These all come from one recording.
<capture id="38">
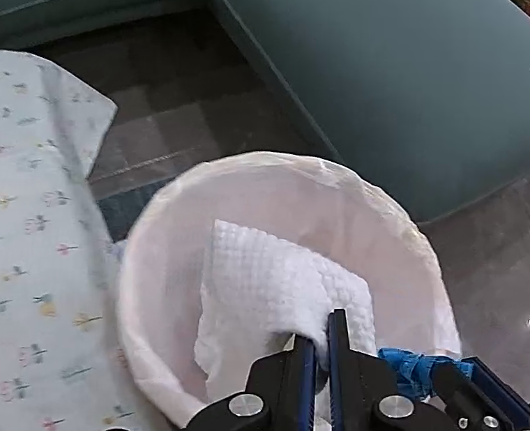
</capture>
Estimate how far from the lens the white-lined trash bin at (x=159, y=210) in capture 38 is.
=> The picture puts the white-lined trash bin at (x=159, y=210) in capture 38 at a depth of 321 millimeters.
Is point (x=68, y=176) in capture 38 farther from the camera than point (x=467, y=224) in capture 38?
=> no
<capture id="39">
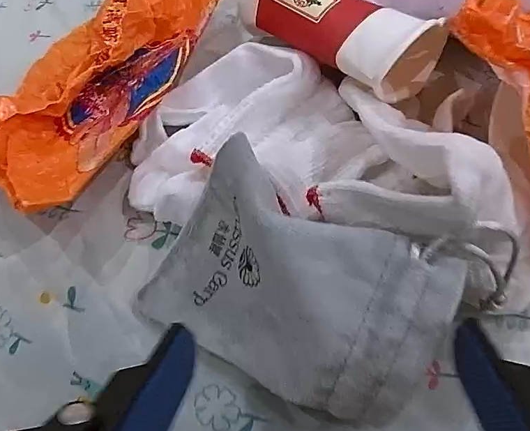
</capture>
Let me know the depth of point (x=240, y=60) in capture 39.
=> By my estimate, point (x=240, y=60) in capture 39 is 173 millimeters from the camera.
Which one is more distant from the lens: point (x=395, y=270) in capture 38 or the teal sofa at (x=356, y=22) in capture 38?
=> Of point (x=395, y=270) in capture 38 and the teal sofa at (x=356, y=22) in capture 38, the one farther from the camera is the teal sofa at (x=356, y=22) in capture 38.
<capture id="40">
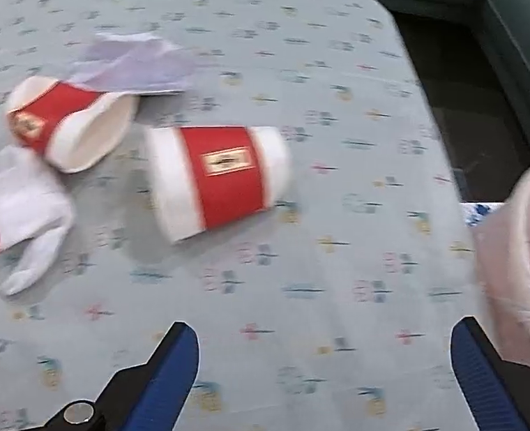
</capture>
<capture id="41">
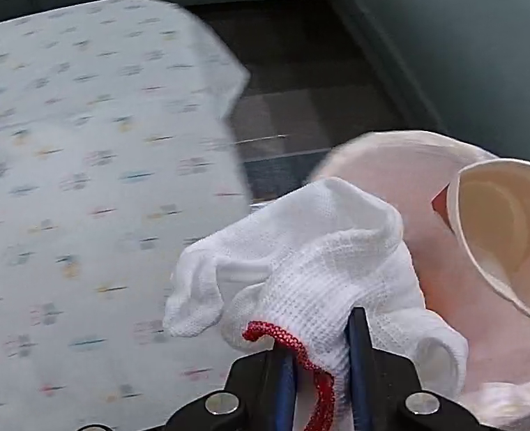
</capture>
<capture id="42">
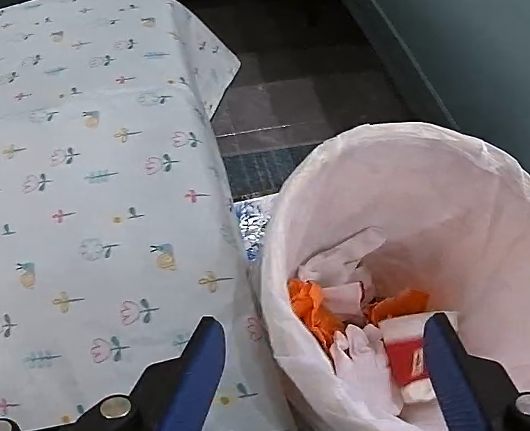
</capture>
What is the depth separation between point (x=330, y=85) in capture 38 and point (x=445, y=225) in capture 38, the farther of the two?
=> Along the viewing axis, point (x=445, y=225) in capture 38 lies beyond point (x=330, y=85) in capture 38 by 356 millimeters.
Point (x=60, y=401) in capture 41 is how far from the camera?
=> Point (x=60, y=401) in capture 41 lies at roughly 236 millimeters from the camera.
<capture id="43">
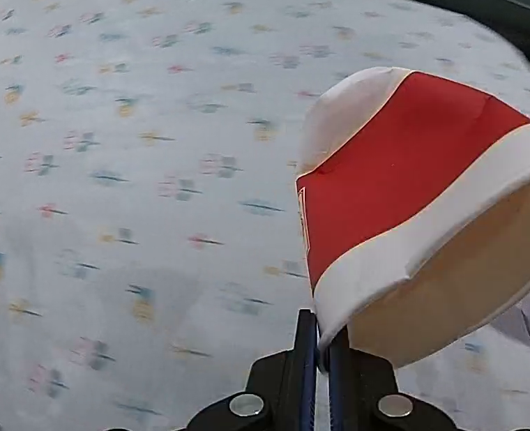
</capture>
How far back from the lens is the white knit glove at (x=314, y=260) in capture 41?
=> In camera coordinates, the white knit glove at (x=314, y=260) in capture 41 has a depth of 117 millimeters.
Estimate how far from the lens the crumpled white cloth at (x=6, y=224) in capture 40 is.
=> From the lens, the crumpled white cloth at (x=6, y=224) in capture 40 is about 248 millimeters away.
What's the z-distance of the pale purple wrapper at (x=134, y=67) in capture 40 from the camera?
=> From where the picture was taken, the pale purple wrapper at (x=134, y=67) in capture 40 is about 321 millimeters away.
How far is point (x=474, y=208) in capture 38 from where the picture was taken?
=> The distance between the camera and point (x=474, y=208) in capture 38 comes out to 1035 millimeters.
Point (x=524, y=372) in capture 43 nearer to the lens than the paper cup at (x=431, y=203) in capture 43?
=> no
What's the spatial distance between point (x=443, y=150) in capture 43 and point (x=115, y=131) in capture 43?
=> The distance of point (x=443, y=150) in capture 43 from point (x=115, y=131) in capture 43 is about 228 millimeters.
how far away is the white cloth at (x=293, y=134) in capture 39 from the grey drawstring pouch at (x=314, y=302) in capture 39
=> Taking depth into account, the grey drawstring pouch at (x=314, y=302) in capture 39 and the white cloth at (x=293, y=134) in capture 39 are 68 millimeters apart.
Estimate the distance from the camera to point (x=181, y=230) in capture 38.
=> Relative to the camera, point (x=181, y=230) in capture 38 sits at a depth of 363 millimeters.
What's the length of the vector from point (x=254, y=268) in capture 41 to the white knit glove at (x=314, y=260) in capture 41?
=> The white knit glove at (x=314, y=260) in capture 41 lies at a distance from point (x=254, y=268) in capture 41 of about 18 millimeters.
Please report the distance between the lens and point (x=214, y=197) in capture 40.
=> The depth of point (x=214, y=197) in capture 40 is 264 millimeters.
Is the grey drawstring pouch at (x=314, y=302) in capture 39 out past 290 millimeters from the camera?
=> no
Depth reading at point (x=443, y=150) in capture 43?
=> The camera depth at point (x=443, y=150) in capture 43 is 105 millimeters.
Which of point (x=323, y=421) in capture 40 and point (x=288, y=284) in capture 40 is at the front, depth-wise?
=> Between point (x=323, y=421) in capture 40 and point (x=288, y=284) in capture 40, the lens is nearest to point (x=323, y=421) in capture 40.
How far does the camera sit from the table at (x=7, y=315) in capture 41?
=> The distance from the camera to the table at (x=7, y=315) in capture 41 is 259 millimeters.
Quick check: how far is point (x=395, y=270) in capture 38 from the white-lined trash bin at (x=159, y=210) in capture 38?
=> Going straight from point (x=395, y=270) in capture 38 to the white-lined trash bin at (x=159, y=210) in capture 38 covers 215 millimeters.
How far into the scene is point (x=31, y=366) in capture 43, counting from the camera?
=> The distance between the camera and point (x=31, y=366) in capture 43 comes out to 200 millimeters.
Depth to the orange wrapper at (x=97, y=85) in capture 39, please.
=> The orange wrapper at (x=97, y=85) in capture 39 has a depth from the camera of 189 millimeters.
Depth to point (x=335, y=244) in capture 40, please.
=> From the lens, point (x=335, y=244) in capture 40 is about 289 millimeters away.
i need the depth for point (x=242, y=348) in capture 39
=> Point (x=242, y=348) in capture 39 is at a depth of 138 millimeters.
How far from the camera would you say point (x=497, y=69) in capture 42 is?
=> The picture puts point (x=497, y=69) in capture 42 at a depth of 516 millimeters.
